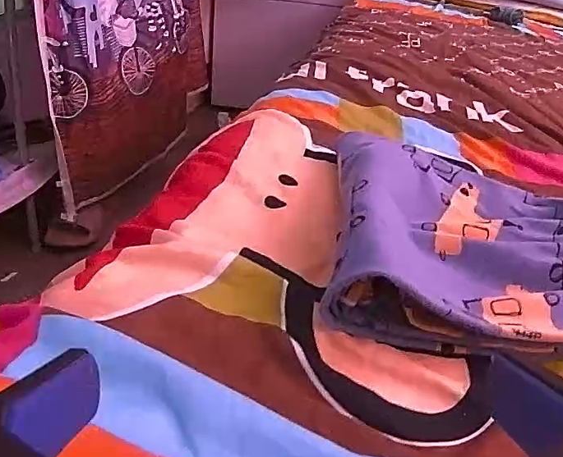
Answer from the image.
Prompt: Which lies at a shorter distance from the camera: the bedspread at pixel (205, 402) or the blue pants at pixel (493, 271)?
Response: the bedspread

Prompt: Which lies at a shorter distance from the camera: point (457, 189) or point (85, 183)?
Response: point (457, 189)

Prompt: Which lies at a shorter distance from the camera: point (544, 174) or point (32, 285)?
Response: point (544, 174)

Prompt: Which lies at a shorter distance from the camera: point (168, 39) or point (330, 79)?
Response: point (330, 79)

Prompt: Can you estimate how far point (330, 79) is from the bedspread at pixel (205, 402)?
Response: ~521 millimeters

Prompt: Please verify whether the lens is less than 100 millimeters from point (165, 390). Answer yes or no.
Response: no

